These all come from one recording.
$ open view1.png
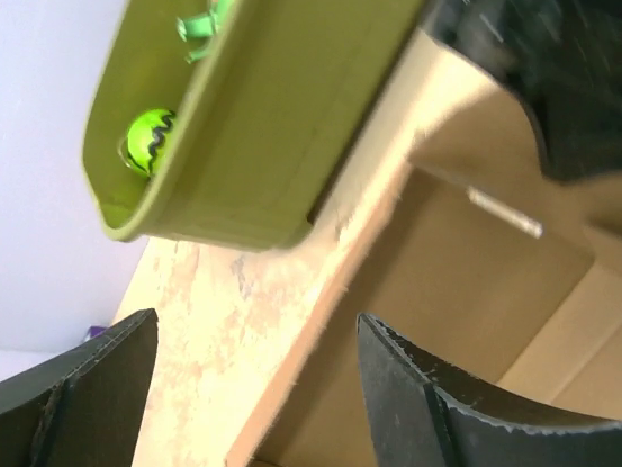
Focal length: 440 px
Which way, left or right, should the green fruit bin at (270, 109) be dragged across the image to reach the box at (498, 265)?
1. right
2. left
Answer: 1
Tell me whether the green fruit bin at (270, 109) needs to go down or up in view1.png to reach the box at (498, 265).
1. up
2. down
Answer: 2
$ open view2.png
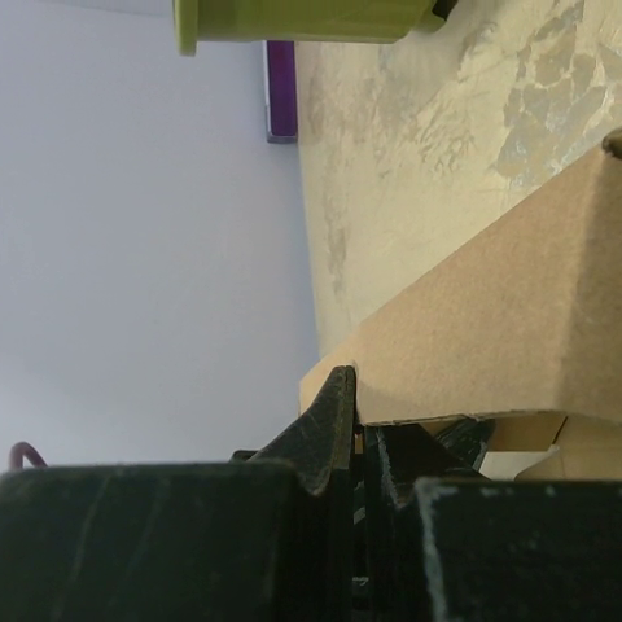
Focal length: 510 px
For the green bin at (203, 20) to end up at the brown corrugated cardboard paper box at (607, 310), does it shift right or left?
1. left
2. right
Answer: 2
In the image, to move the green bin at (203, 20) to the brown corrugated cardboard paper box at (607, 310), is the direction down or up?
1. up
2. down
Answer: 2
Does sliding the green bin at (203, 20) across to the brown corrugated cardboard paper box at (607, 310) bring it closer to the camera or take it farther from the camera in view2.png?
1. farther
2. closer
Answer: 2
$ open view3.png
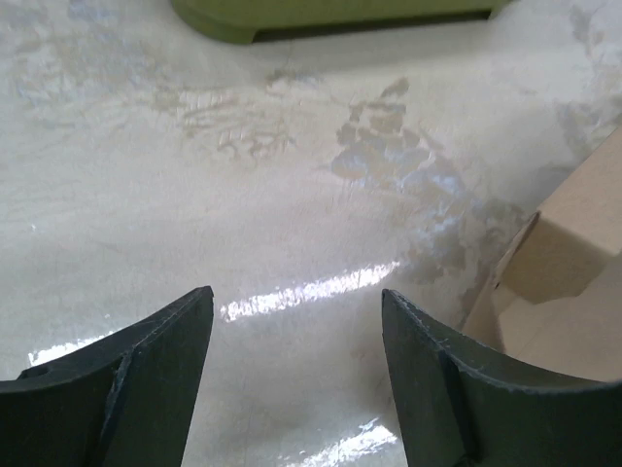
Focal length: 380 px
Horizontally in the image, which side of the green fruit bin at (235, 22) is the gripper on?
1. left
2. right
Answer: 2
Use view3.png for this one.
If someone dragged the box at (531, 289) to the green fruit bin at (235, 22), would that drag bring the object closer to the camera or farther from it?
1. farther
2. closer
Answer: 1
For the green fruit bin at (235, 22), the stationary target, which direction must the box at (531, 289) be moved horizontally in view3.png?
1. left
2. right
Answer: 1
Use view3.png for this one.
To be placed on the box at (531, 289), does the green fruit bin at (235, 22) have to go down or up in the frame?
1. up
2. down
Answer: 2
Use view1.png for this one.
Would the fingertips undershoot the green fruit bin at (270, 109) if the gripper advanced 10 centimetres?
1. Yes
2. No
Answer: 1
